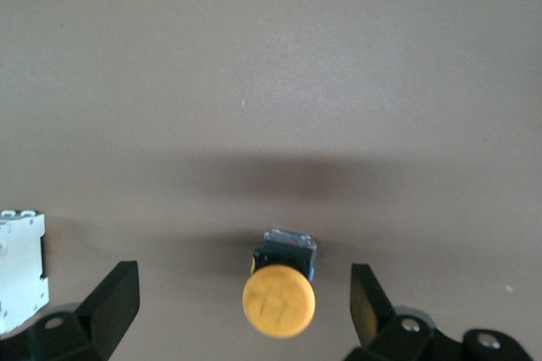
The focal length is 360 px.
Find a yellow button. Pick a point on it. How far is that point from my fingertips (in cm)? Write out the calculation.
Where the fingertips would meet: at (248, 272), depth ≈ 16.4 cm
Yellow button: at (279, 298), depth ≈ 19.3 cm
Forward = object depth - fingertip depth = 19.3 - 16.4 = 2.9 cm
Right of the fingertips ≈ 1.5 cm
Down from the fingertips ≈ 2.4 cm
Distance = sqrt(forward^2 + right^2 + down^2) = sqrt(2.9^2 + 1.5^2 + 2.4^2) = 4.1 cm
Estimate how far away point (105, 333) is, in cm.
12.0
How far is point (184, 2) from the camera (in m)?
0.26
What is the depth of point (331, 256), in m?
0.26
